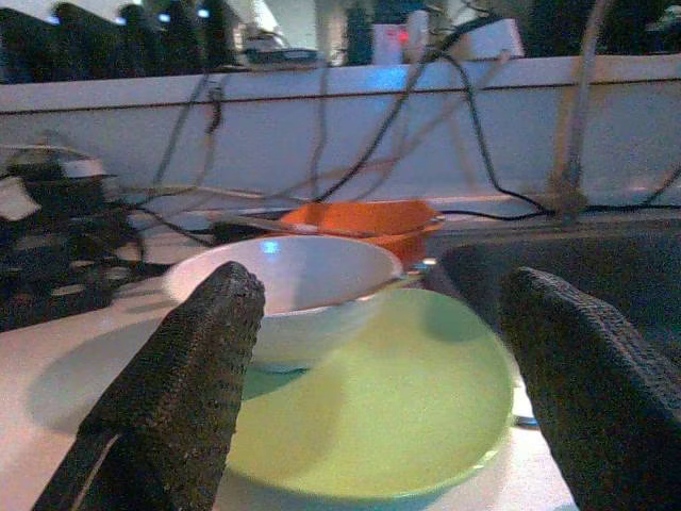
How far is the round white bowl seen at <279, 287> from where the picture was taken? About 351 mm.
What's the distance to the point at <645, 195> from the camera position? Around 670 mm.
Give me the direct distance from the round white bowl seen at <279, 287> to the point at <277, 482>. Close to 173 mm.
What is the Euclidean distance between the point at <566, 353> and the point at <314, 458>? Around 171 mm.
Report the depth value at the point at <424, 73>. 591 mm.
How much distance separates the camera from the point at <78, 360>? Approximately 342 mm.
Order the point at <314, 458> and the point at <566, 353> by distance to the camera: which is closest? Going with the point at <566, 353>.
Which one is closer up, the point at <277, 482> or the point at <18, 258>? The point at <277, 482> is nearer the lens.
